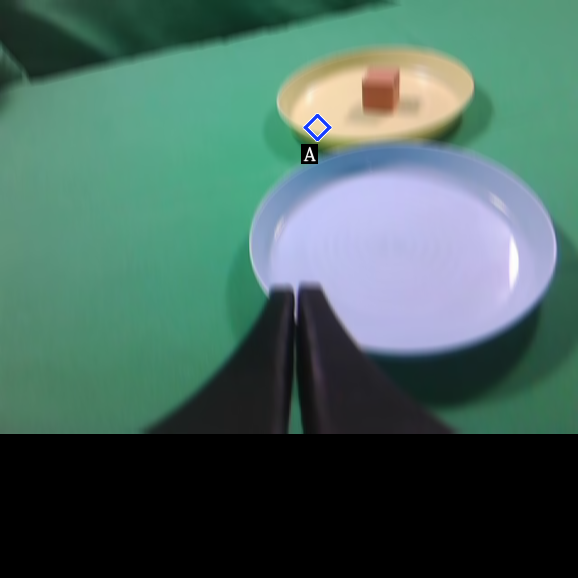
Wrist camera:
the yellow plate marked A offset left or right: 1.0 inches right
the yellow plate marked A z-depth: 18.1 inches
